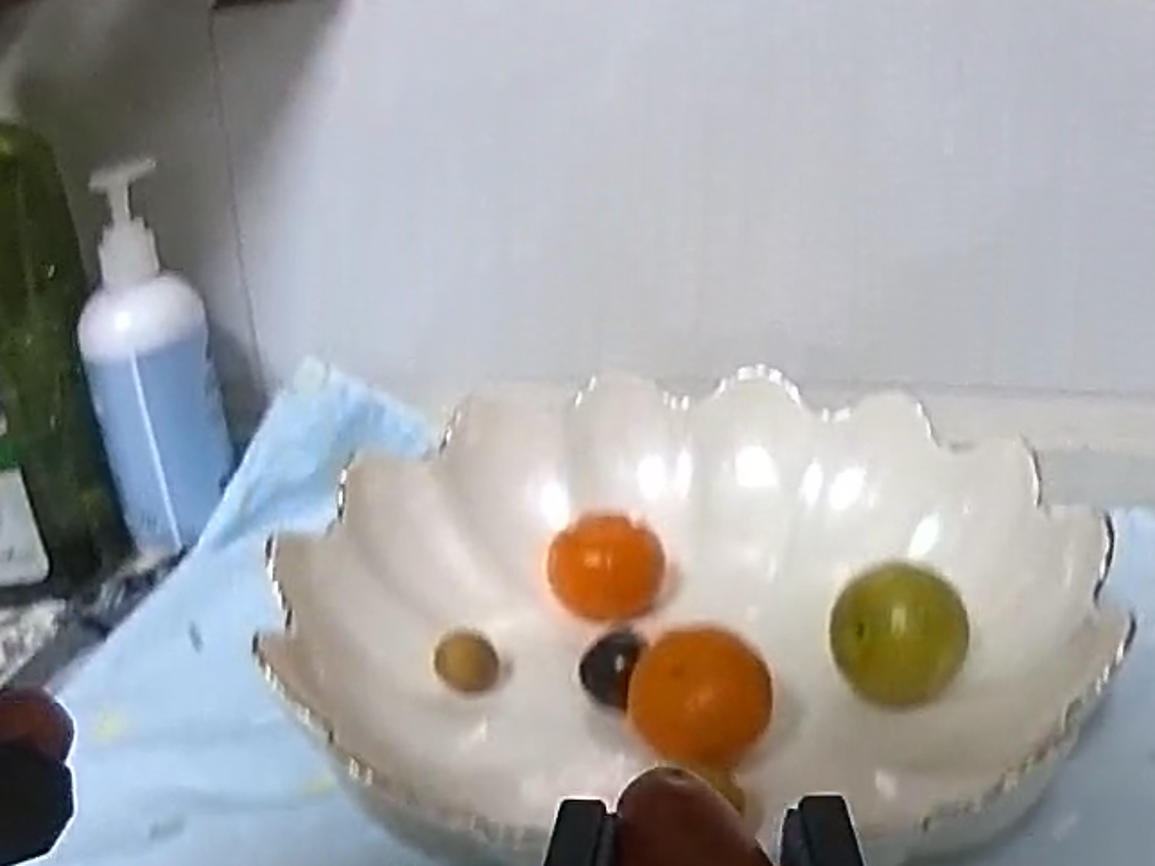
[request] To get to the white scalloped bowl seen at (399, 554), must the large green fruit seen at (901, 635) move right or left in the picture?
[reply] left
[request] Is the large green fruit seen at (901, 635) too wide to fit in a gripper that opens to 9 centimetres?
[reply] no
